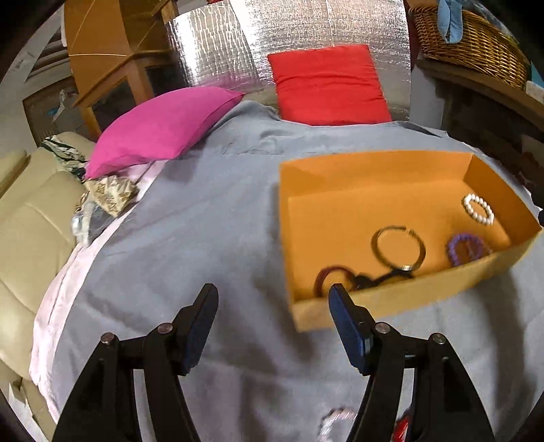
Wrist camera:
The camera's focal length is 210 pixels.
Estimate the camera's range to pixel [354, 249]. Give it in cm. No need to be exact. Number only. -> 22
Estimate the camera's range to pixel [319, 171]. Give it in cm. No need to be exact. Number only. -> 28
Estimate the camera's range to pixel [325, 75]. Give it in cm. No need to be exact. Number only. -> 57
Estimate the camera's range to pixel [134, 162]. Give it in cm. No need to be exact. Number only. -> 37
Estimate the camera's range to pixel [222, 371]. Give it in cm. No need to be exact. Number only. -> 16
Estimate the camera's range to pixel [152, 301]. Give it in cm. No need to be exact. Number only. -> 23
